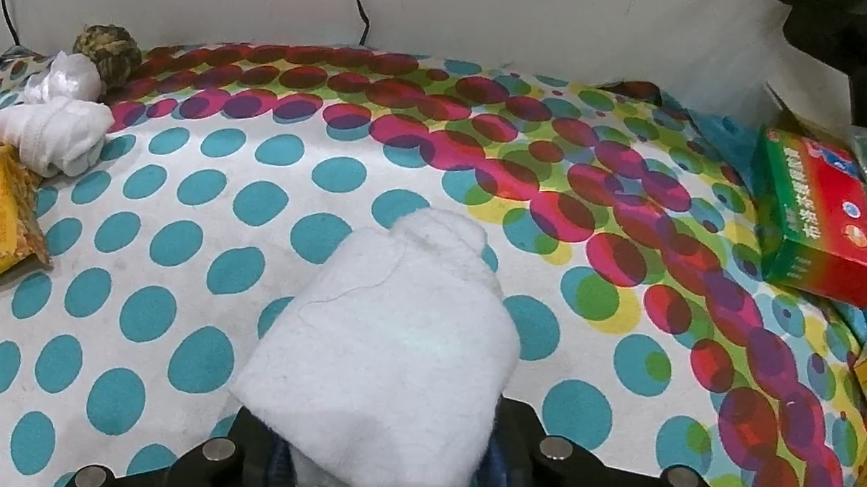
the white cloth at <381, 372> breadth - 48 millimetres.
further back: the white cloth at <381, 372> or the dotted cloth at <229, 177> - The dotted cloth.
